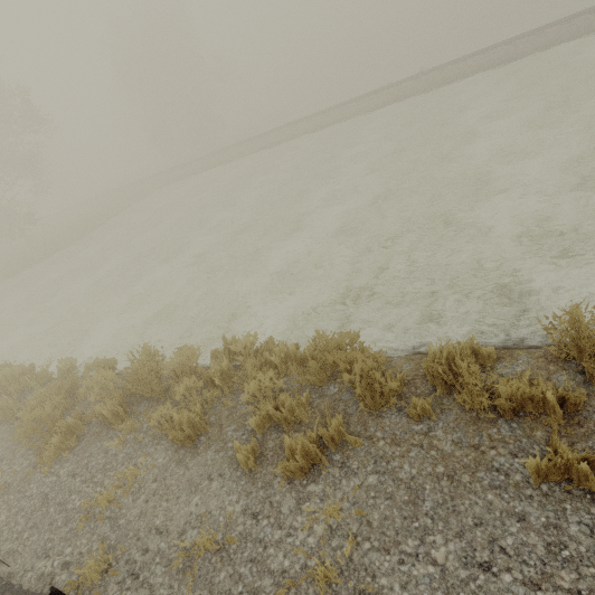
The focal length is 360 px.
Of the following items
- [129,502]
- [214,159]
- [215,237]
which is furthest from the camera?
[214,159]

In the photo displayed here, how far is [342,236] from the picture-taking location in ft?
33.4

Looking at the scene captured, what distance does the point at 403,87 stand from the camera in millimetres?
26548

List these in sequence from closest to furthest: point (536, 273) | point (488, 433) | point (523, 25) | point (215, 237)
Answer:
point (488, 433), point (536, 273), point (215, 237), point (523, 25)

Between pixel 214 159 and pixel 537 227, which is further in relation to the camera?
pixel 214 159

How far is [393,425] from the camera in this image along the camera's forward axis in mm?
3937

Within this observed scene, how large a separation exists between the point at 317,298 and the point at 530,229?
438 centimetres

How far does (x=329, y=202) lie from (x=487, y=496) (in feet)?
37.3

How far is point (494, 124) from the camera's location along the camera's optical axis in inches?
582

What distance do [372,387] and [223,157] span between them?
31978mm

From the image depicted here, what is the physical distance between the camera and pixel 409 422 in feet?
12.8

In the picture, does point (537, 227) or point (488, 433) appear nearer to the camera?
point (488, 433)

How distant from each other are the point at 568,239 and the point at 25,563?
9325mm

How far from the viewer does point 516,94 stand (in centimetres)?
1810

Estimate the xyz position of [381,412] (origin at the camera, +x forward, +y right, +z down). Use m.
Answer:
(4.13, 0.95, 1.31)

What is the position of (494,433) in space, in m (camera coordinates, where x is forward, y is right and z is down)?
(3.53, 1.87, 1.30)

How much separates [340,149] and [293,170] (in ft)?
10.7

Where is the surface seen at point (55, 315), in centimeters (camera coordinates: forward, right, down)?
(1302, -924, 70)

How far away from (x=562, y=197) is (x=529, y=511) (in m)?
7.43

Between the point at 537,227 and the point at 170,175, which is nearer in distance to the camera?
the point at 537,227
